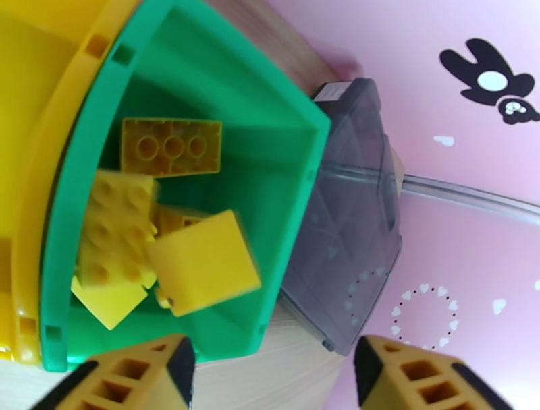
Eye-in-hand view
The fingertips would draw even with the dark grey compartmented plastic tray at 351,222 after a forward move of sixteen centimetres.
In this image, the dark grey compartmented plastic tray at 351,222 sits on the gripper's right.
